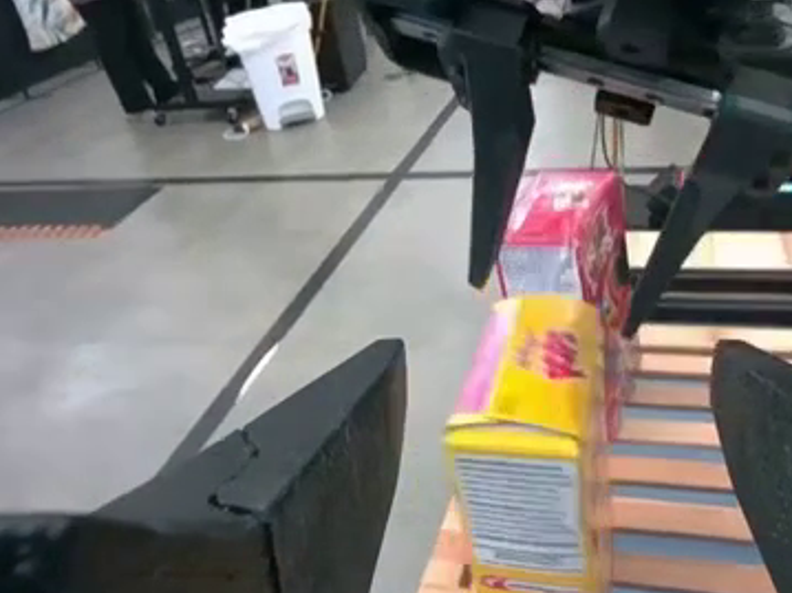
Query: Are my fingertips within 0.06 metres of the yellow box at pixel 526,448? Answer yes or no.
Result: no
